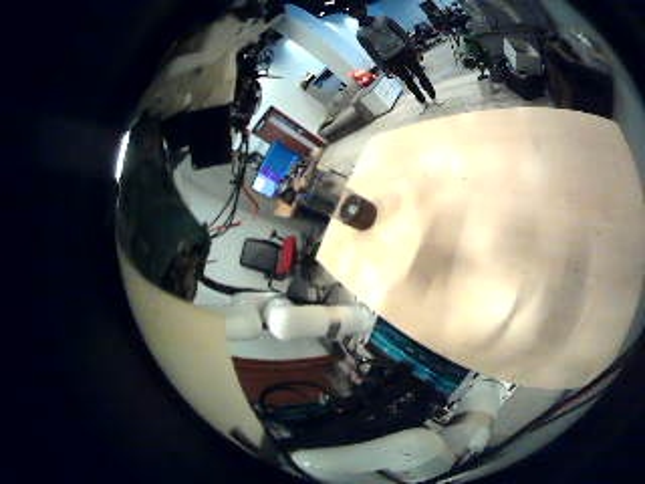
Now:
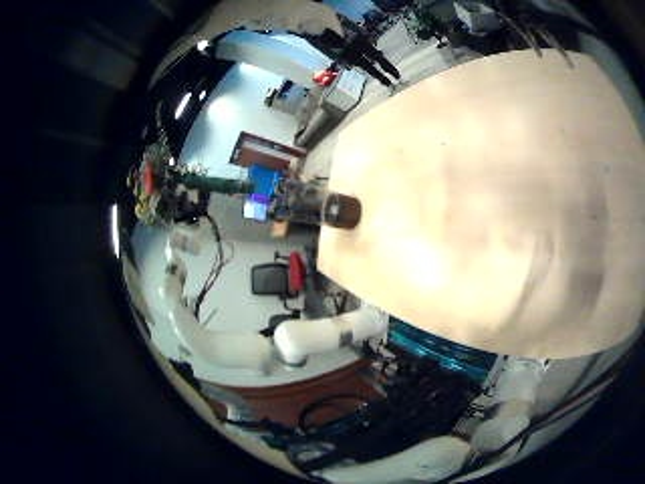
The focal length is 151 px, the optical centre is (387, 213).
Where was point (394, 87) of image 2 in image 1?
[426, 106]
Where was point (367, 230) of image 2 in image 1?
[377, 235]
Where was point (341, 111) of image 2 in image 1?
[371, 115]
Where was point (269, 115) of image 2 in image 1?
[301, 98]
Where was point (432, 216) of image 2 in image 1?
[440, 238]
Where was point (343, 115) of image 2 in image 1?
[372, 119]
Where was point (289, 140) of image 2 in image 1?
[314, 127]
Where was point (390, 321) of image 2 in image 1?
[377, 322]
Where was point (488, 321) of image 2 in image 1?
[469, 340]
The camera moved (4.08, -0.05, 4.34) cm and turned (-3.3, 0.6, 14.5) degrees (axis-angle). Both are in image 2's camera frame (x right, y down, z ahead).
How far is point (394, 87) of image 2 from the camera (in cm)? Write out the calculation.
Match in image 1: (426, 106)
Lens distortion: too large to triangulate
Depth by eye ≈ 175.2 cm
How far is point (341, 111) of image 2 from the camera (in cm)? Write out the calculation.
Match in image 1: (371, 115)
Lens distortion: too large to triangulate
Depth by eye ≈ 247.5 cm
